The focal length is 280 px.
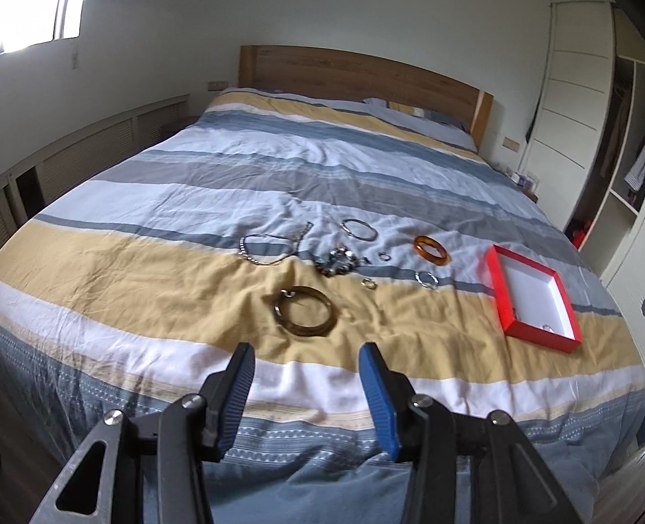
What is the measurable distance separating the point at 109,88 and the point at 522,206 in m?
2.048

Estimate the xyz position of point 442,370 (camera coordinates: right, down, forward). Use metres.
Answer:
(0.146, 0.127, 0.290)

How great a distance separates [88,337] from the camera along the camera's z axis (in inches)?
9.32

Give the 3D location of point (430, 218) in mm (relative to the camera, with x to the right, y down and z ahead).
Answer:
(255, -104, 607)

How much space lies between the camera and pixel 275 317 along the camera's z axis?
31.8 cm

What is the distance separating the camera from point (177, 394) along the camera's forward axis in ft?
0.723

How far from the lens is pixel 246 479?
18.4cm

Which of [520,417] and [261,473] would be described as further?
[520,417]

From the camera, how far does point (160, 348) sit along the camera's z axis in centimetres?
25.4

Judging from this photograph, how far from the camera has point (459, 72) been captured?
146.9cm

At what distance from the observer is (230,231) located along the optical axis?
1.423ft

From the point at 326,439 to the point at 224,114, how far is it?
1.437 meters

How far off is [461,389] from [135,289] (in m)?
0.436

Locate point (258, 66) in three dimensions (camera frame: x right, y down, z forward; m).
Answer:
(-0.433, -1.402, 1.564)

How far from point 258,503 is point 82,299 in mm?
336

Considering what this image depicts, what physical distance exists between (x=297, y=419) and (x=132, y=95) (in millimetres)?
1820

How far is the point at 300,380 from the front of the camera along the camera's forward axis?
266mm

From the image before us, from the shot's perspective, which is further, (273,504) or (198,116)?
(198,116)

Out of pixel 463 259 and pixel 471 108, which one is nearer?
pixel 463 259

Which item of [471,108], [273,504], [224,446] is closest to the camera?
[224,446]

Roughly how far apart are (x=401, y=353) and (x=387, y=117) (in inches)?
61.99

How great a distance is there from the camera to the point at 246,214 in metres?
0.485

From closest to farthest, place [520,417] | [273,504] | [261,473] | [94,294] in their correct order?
[273,504]
[261,473]
[520,417]
[94,294]
